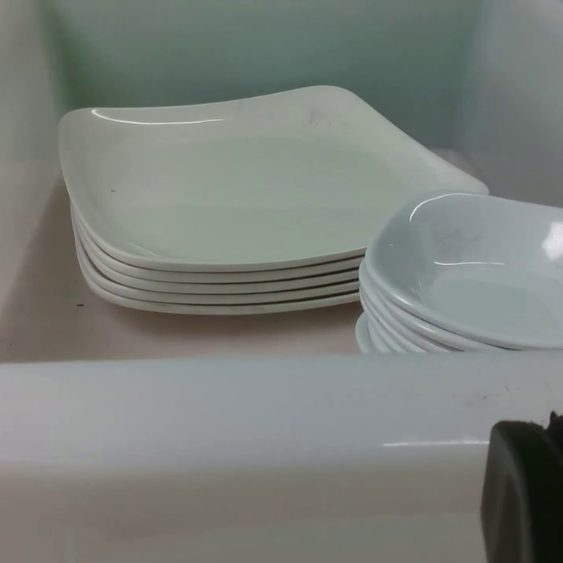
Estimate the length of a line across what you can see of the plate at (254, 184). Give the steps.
Real size ≈ 23.9 cm
Edge pixels: (71, 199), (450, 163)
Size in the image = sqrt((450 - 71)^2 + (199 - 163)^2) = 381 px
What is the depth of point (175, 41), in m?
0.55
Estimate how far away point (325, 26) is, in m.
0.55
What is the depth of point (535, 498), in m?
0.10
